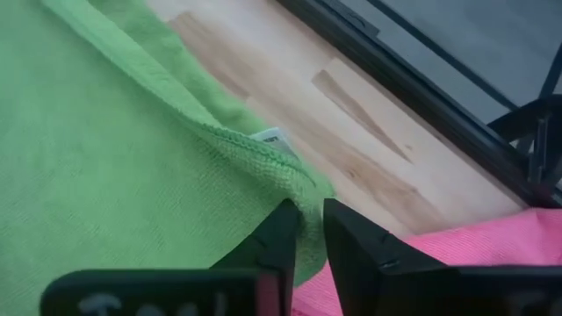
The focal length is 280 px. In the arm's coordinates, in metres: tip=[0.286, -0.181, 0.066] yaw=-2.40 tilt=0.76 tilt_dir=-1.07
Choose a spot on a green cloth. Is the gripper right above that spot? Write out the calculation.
Green cloth: at (133, 167)
Going straight down, the gripper lands at: (271, 231)
Offset right in the image ≈ -0.086 m
Offset up in the image ≈ 0.033 m
Image right, in the arm's axes = (cos(yaw), sin(yaw)) = (cos(-2.40), sin(-2.40)) = (-0.737, -0.675)
Image up, in the arm's axes = (-sin(yaw), cos(yaw)) = (0.675, -0.737)
Move = offset right × image right + offset up × image up = -0.086 × (-0.737, -0.675) + 0.033 × (0.675, -0.737) = (0.086, 0.034) m
Target = tip + move = (0.286, -0.181) + (0.086, 0.034) = (0.372, -0.147) m
Length of the move = √(0.086² + 0.034²) = 0.092 m
Lined up (within 0.02 m)? 0.092 ≥ 0.02, so no
